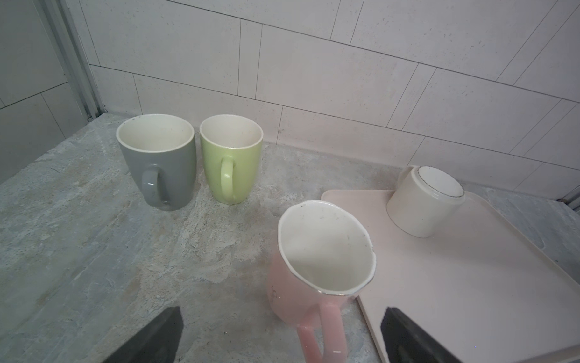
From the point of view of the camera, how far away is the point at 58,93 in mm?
375

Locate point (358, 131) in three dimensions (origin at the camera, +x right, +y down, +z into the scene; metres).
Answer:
(0.156, -0.105, 0.503)

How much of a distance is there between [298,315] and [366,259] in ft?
0.23

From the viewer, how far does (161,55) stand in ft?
1.36

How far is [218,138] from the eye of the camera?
12.08 inches

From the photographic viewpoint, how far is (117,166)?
1.089 feet

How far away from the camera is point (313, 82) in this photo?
446 mm

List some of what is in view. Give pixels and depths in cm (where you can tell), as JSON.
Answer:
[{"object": "desk", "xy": [85, 240], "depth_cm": 23.8}, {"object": "grey mug", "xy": [159, 164], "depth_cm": 22.7}, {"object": "green mug", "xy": [232, 161], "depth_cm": 25.2}, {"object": "pink mug", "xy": [317, 257]}]

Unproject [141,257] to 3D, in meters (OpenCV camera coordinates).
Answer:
(-0.172, 0.082, 0.237)

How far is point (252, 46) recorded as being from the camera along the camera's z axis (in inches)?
16.16

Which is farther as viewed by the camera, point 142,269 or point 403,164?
point 403,164

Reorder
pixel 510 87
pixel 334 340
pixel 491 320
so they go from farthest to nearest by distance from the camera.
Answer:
pixel 510 87 → pixel 491 320 → pixel 334 340

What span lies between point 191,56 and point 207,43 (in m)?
0.04

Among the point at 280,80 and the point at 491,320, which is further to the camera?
the point at 280,80

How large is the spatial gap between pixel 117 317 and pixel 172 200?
0.13 metres

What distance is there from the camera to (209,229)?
28.1 centimetres

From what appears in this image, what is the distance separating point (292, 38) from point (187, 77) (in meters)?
0.22

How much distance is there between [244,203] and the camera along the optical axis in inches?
12.90
